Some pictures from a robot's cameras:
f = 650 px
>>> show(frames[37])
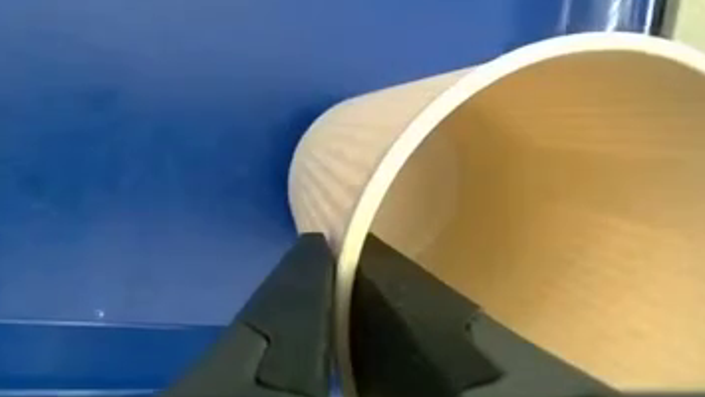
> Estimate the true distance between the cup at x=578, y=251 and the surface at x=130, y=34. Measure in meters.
0.126 m
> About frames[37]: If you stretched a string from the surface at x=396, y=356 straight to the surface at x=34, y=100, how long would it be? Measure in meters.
0.130 m
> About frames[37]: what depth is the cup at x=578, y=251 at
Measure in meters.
0.146 m
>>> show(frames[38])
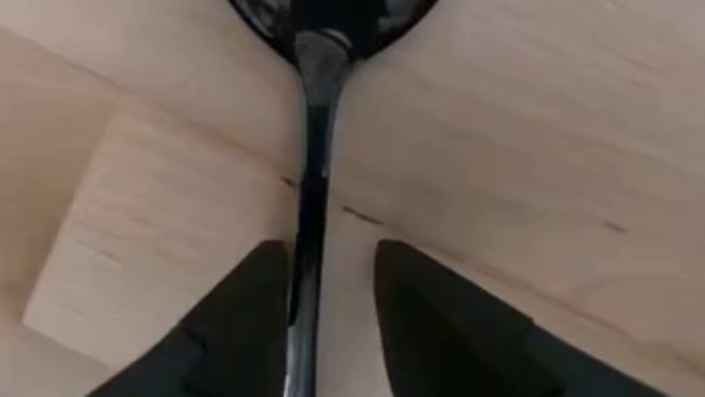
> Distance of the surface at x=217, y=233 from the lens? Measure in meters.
0.107 m
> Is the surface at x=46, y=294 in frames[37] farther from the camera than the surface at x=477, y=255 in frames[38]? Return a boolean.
true
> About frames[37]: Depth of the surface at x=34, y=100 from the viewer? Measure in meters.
0.162 m
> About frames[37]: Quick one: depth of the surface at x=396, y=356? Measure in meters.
0.079 m
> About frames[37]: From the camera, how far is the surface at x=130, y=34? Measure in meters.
0.170 m
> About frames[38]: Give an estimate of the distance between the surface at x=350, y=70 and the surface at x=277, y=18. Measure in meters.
0.014 m
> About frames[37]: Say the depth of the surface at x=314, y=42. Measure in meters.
0.194 m
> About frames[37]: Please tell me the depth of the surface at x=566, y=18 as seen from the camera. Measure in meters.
0.231 m
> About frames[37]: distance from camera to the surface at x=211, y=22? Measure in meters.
0.179 m
